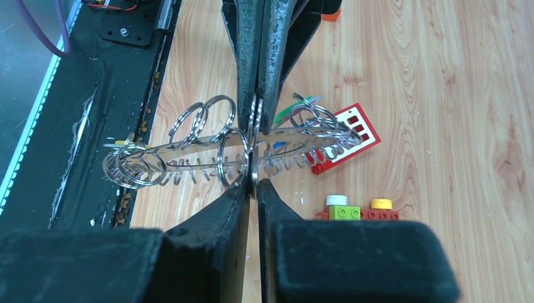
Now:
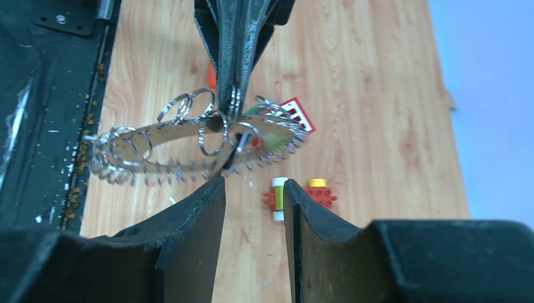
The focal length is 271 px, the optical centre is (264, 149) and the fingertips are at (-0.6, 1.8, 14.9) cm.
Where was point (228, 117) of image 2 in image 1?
[247, 135]
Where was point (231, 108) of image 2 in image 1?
[250, 124]
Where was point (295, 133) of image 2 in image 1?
[341, 143]
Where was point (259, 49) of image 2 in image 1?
[296, 45]
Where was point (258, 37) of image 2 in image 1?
[290, 27]
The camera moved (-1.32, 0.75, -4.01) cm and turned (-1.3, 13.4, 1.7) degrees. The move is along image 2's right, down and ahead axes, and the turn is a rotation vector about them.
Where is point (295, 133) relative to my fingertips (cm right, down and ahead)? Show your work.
Match in image 1: (341, 143)
Lens distortion: small
Corrected for the turn = (341, 143) rotated by (1.3, -13.4, -1.7) degrees = (275, 136)
Parallax in x = 275 − 295 = -20 px
Pixels from centre = 275 − 264 = 11 px
Depth = (focal length × move right − pixels from centre × move ahead) / parallax = (271 × (-1.32) − 11 × (-4.01)) / (-20) = (-357.72 − (-44.11)) / (-20) = -313.61 / (-20) = 15.7 cm
Right of the camera = (x − centre x) × depth / focal length = (295 − 264) × 15.7 / 271 = 1.8 cm
Down from the camera = (y − centre y) × depth / focal length = (133 − 149) × 15.7 / 271 = -0.9 cm
Offset = (right, down, depth) − fingertips = (1.8, -0.9, 15.7) − (-0.6, 1.8, 14.9) = (2.4, -2.7, 0.8) cm
Between the fingers? no
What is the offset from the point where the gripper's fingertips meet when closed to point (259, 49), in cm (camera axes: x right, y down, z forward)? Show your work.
Match in image 1: (296, 45)
Lens distortion: small
Corrected for the turn = (296, 45) rotated by (1.3, -13.4, -1.7) degrees = (229, 38)
Parallax in x = 229 − 259 = -30 px
Pixels from centre = 229 − 264 = -35 px
Depth = (focal length × move right − pixels from centre × move ahead) / parallax = (271 × (-1.32) − (-35) × (-4.01)) / (-30) = (-357.72 − 140.35) / (-30) = -498.07 / (-30) = 16.6 cm
Right of the camera = (x − centre x) × depth / focal length = (259 − 264) × 16.6 / 271 = -0.3 cm
Down from the camera = (y − centre y) × depth / focal length = (49 − 149) × 16.6 / 271 = -6.1 cm
Offset = (right, down, depth) − fingertips = (-0.3, -6.1, 16.6) − (-0.6, 1.8, 14.9) = (0.3, -7.9, 1.7) cm
Between the fingers? no
